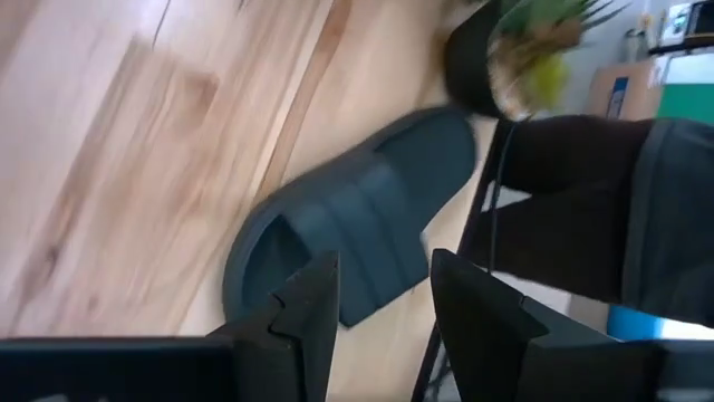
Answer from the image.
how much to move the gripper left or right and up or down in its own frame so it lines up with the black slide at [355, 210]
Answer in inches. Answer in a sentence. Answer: The sideways and vertical offset from the gripper's axis to the black slide at [355, 210] is 0.5 inches left and 1.0 inches down.
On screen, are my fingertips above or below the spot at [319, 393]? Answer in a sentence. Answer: In the photo, the fingertips are above the spot at [319, 393].
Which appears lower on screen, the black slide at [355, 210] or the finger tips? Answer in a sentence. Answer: The finger tips are lower in the camera image.
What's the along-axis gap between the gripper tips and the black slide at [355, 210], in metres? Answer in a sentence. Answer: Measured along the approach axis, the fingertips are short of the black slide at [355, 210] by 0.112 metres.
